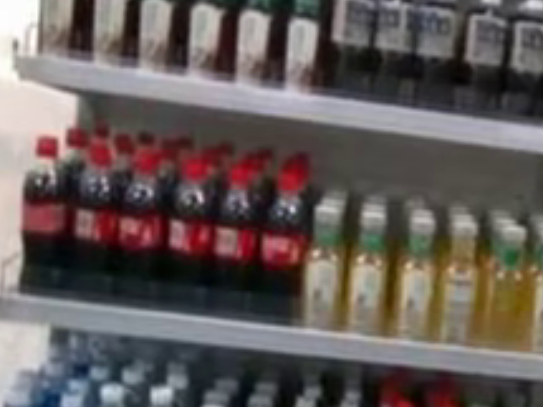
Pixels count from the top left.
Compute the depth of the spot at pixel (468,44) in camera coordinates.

~1.29 m

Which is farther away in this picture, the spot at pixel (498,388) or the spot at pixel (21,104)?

the spot at pixel (21,104)

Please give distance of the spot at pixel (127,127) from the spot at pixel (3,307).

~0.43 m

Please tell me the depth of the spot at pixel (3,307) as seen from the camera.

~1.36 m

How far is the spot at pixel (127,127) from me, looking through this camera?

~1.64 m

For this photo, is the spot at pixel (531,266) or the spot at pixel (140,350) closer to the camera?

the spot at pixel (531,266)

